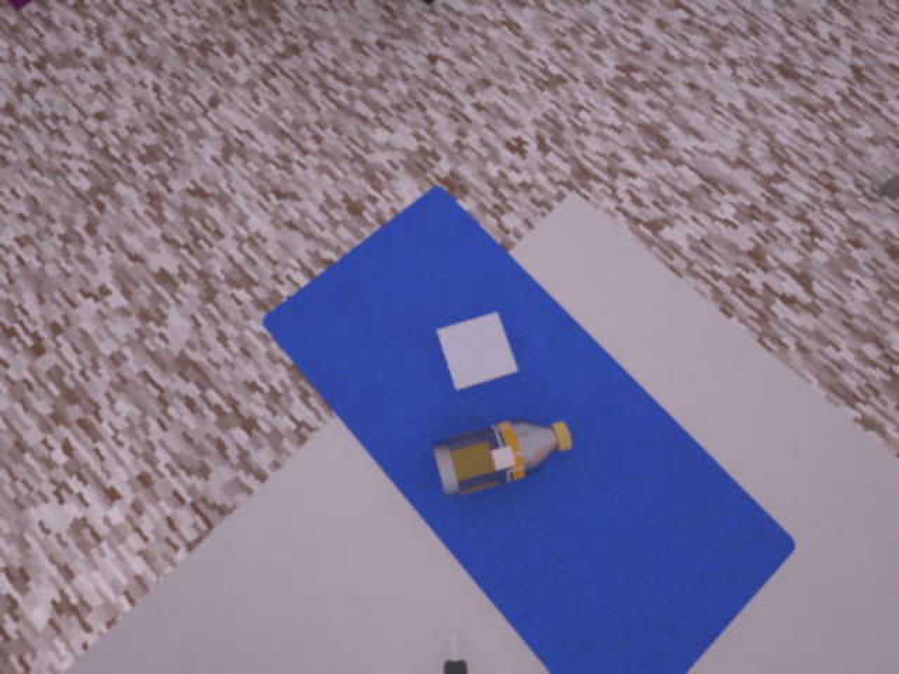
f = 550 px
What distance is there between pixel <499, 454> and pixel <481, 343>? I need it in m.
Around 0.15 m
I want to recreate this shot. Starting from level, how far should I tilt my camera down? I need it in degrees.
Around 73 deg
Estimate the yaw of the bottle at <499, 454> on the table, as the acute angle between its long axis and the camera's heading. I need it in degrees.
Around 73 deg
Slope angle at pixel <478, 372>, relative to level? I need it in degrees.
Around 1 deg
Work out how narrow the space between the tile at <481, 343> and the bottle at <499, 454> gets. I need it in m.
Around 0.06 m
